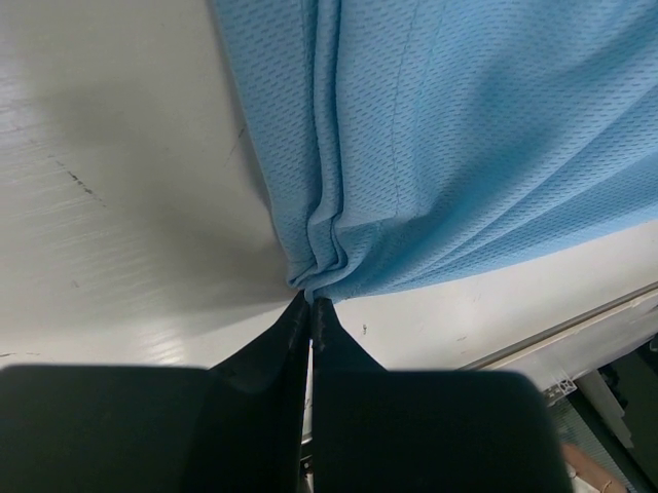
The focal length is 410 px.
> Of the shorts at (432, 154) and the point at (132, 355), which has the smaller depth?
shorts at (432, 154)
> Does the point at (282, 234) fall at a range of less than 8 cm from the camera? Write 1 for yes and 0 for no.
0
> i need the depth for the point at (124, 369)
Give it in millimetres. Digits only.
35
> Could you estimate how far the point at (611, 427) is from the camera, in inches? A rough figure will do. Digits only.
121
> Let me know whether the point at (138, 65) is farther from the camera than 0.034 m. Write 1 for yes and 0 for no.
1
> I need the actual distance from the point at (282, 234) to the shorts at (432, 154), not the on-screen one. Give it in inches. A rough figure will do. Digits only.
2
